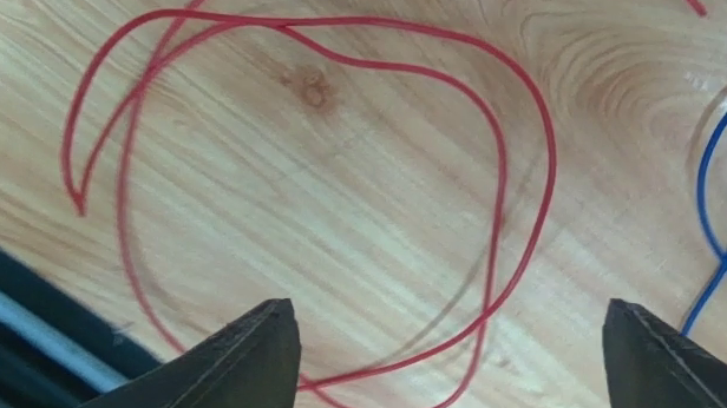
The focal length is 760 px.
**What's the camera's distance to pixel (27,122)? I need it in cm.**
24.7 centimeters

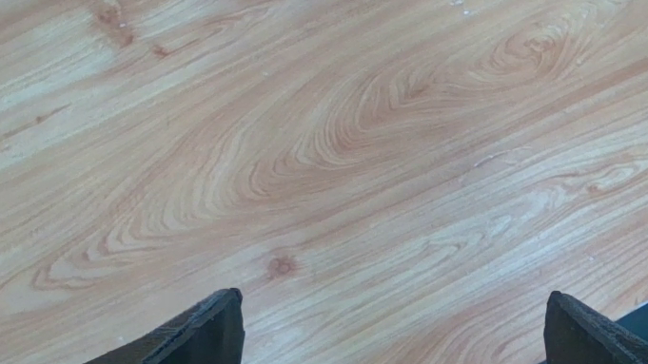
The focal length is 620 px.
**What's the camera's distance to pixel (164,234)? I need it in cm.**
35.6 centimeters

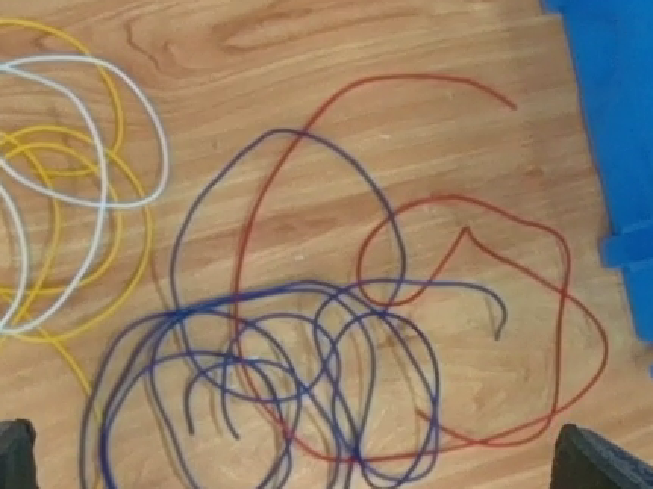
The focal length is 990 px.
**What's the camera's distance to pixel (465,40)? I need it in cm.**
50.8 centimeters

